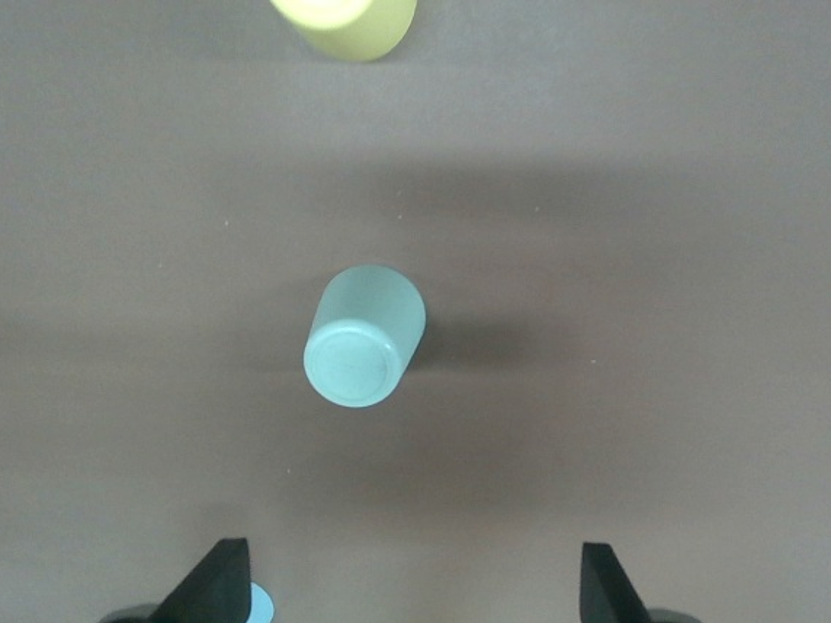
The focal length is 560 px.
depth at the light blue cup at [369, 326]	31.5 cm
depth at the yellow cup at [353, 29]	26.4 cm
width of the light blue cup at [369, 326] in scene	6.3 cm
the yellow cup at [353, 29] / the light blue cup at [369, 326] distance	14.7 cm
